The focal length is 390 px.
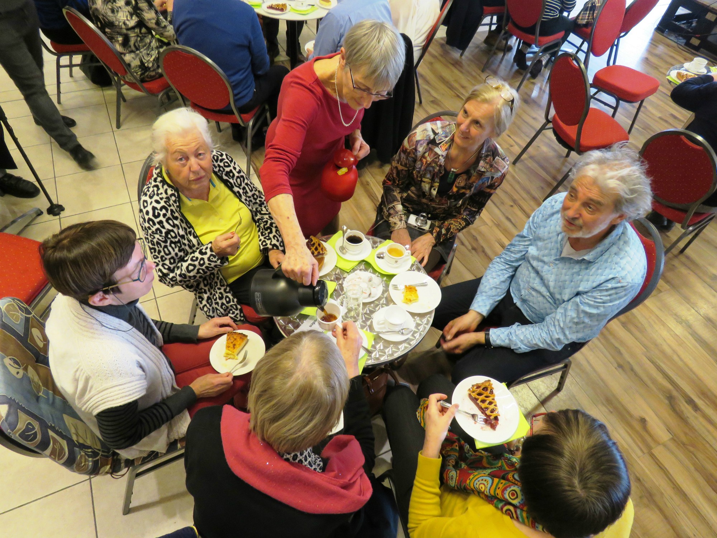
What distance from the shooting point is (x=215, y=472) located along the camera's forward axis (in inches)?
39.8

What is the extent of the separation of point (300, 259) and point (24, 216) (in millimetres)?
2659

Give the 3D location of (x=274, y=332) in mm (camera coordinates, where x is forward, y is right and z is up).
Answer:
(2203, -472, -358)

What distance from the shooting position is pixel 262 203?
6.82 ft

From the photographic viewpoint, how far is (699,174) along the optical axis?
2.47 metres

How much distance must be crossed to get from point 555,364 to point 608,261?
626mm

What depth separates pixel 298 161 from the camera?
2.17 m

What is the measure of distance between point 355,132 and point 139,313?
1465 mm

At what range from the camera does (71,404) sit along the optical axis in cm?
133

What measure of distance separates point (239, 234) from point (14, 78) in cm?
232

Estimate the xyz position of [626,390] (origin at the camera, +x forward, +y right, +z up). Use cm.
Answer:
(249, 170, -77)

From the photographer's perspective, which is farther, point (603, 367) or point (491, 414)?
point (603, 367)

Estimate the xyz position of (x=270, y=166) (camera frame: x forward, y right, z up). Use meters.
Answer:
(1.69, -0.38, 0.44)

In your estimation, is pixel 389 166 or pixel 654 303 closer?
pixel 654 303

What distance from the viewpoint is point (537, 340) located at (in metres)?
1.81

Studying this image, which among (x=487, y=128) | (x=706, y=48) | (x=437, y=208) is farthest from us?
(x=706, y=48)

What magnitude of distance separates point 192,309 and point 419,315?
1364 millimetres

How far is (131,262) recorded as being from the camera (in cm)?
124

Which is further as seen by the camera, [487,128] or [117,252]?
[487,128]

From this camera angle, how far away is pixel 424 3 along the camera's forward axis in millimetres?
3312

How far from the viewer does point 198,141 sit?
169cm

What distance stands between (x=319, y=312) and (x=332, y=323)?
9 cm

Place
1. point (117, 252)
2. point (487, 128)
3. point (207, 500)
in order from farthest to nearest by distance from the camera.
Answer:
point (487, 128)
point (117, 252)
point (207, 500)
